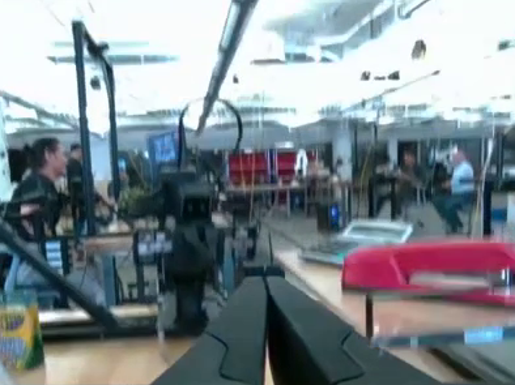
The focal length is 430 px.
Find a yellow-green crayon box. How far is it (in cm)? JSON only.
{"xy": [13, 325], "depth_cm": 64.9}
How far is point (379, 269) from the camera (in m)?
0.456
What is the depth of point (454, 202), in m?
4.726
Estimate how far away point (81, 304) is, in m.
0.760
